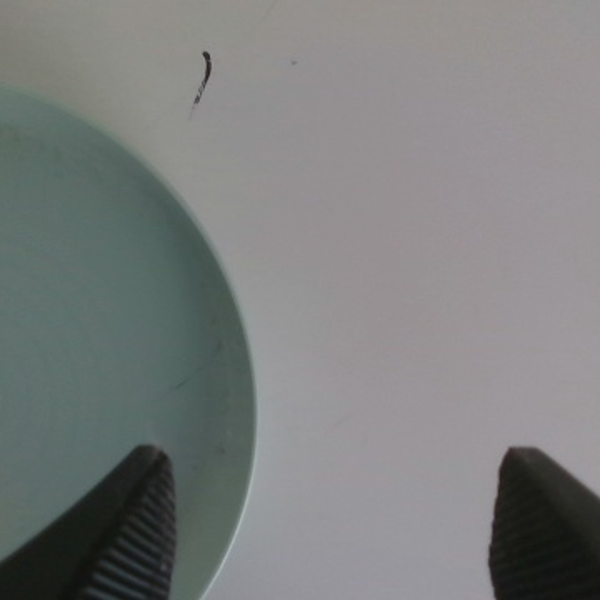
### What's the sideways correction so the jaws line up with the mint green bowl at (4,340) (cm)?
9.6 cm to the left, roughly.

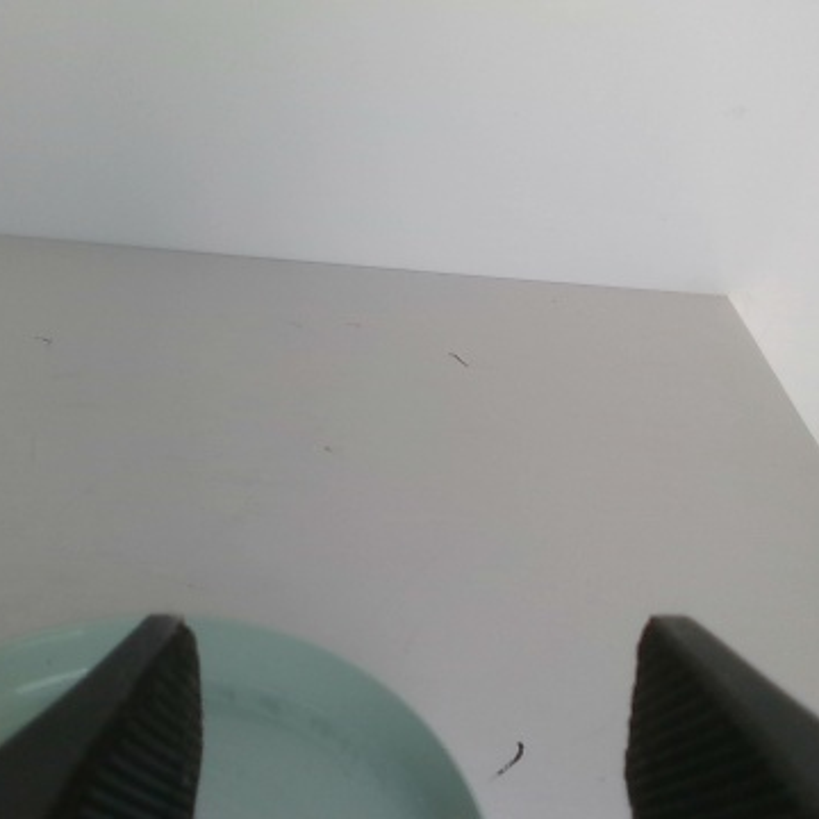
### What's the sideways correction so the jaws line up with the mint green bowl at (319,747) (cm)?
2.2 cm to the left, roughly.

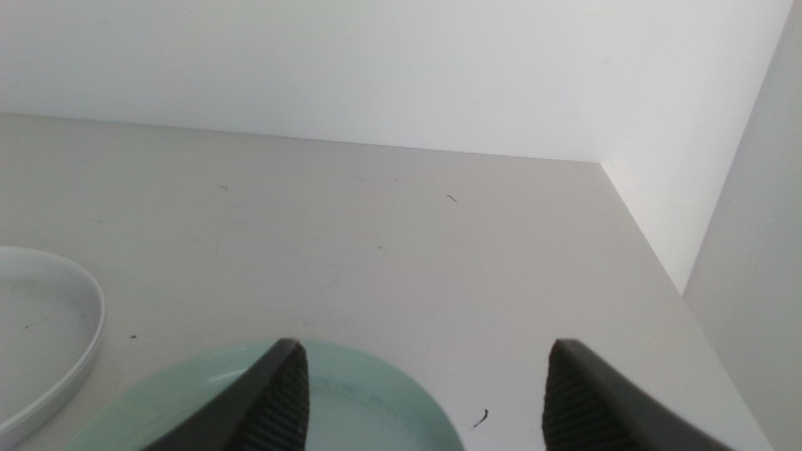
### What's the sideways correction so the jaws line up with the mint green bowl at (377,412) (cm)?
2.0 cm to the left, roughly.

